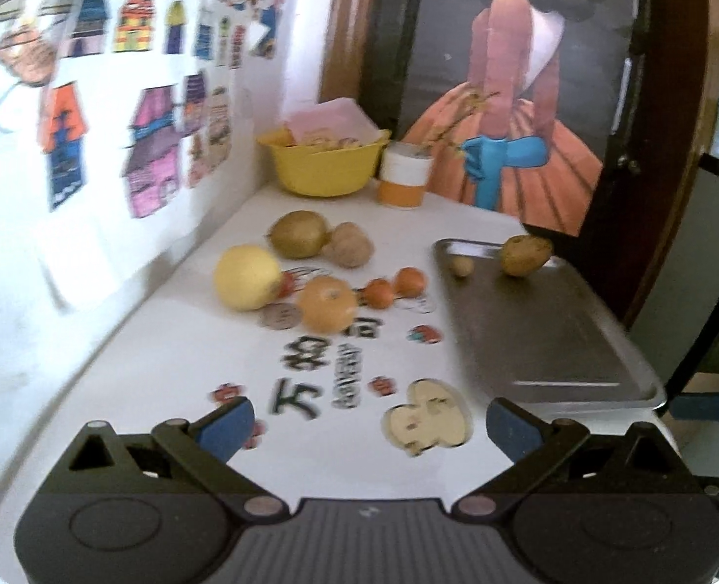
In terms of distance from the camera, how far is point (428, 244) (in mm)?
495

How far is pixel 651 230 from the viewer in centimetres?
76.0

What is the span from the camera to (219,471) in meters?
0.07

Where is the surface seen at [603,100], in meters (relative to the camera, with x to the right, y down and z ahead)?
(0.676, -0.552, 0.744)

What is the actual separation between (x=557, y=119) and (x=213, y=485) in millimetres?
1059

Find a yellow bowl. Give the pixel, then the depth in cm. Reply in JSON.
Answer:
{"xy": [325, 168], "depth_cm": 53.3}

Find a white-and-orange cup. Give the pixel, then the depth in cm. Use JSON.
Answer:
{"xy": [403, 178], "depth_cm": 57.3}

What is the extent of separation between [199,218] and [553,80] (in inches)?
36.03

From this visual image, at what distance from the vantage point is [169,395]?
0.710 feet

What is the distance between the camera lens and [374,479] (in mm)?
190

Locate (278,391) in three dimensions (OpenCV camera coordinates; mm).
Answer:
(-56, 68, 238)

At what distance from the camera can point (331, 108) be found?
0.57 m

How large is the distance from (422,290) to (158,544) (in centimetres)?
34.1

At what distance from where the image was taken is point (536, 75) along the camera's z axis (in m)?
0.74

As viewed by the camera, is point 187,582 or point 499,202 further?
point 499,202

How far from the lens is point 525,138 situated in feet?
2.76

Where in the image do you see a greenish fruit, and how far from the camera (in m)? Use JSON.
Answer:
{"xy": [299, 234], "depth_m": 0.379}

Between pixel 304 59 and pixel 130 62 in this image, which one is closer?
pixel 130 62

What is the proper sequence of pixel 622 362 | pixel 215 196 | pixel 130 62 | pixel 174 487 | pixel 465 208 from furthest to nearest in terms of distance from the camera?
pixel 465 208
pixel 215 196
pixel 622 362
pixel 130 62
pixel 174 487

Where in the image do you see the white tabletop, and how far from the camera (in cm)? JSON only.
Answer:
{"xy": [180, 364], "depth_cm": 24.3}

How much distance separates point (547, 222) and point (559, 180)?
13.4 cm

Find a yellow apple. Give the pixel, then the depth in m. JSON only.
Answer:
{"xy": [247, 277], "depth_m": 0.287}
